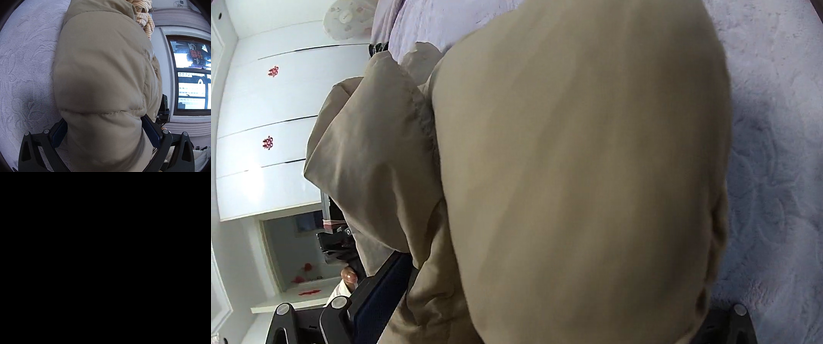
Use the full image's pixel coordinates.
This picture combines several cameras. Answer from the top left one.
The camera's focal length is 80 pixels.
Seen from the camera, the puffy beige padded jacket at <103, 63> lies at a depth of 7 cm.
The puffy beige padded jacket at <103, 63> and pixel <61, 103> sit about 6 cm from each other.
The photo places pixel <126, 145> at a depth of 8 cm.
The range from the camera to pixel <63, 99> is 8 cm.
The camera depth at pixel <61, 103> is 8 cm.
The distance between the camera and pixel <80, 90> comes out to 7 cm.
